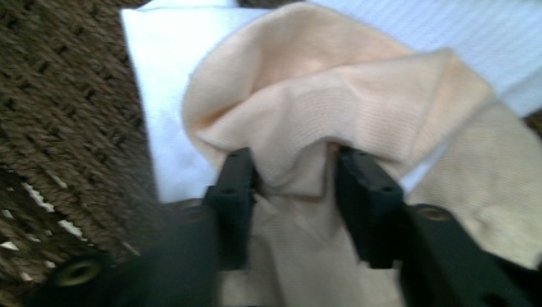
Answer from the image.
How far is the peach sock at <332, 96> away from the white cloth at <161, 96>? Tell me briefly.

Straight line: 0.07 metres.

From the camera, how far is the peach sock at <332, 96>? Tell me briefly.

Roughly 0.09 metres from the viewpoint.

How far does the camera sit from the white cloth at <161, 96>? Tell me briefly.

The white cloth at <161, 96> sits about 0.12 metres away.

Can you measure point <459, 174> to point <386, 282>? Tell me briefly.

Roughly 0.05 metres in a straight line.

How far from point <436, 192> is point <63, 14>? Tell me briefly.

Somewhere around 0.18 metres.

Checking: how far is point <436, 192> from my camera right now? Tell me briefly.

The camera is 0.10 metres from point <436, 192>.

